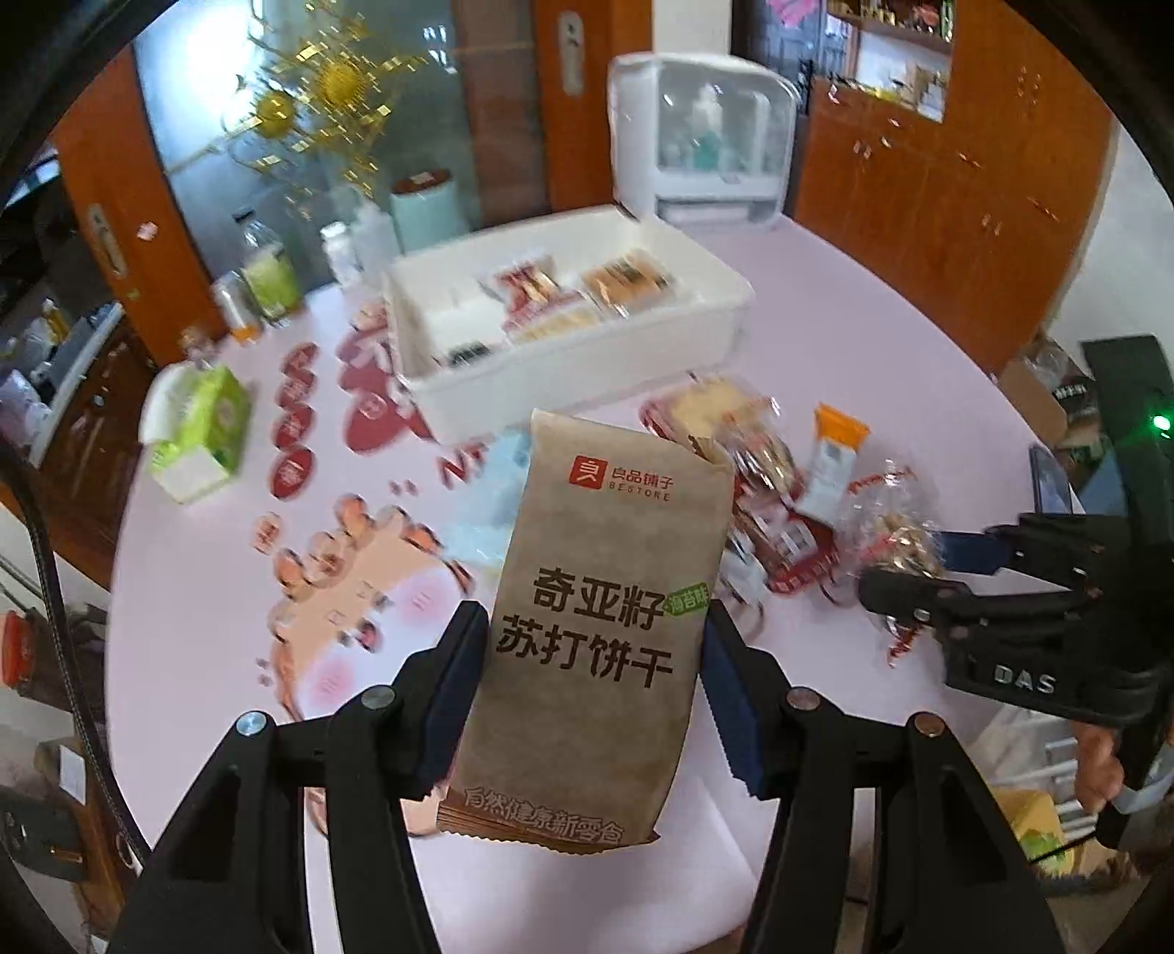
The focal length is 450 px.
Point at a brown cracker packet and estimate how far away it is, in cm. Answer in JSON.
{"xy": [599, 624], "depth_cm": 11.1}
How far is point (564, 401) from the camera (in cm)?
38.0
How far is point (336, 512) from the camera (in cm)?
34.6
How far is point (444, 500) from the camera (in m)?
0.35
